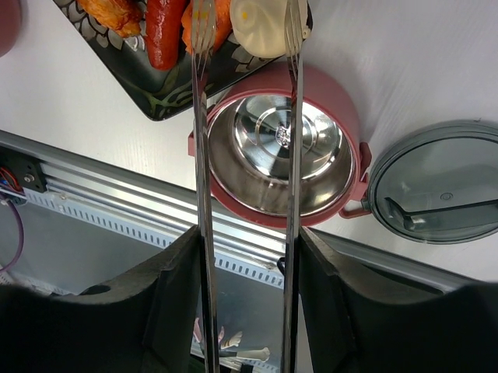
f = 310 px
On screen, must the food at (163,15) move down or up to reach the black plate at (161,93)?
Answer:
down
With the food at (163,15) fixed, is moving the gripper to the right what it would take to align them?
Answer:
no
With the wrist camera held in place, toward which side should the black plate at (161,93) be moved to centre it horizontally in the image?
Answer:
right
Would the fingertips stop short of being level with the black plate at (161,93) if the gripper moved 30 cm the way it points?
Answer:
no
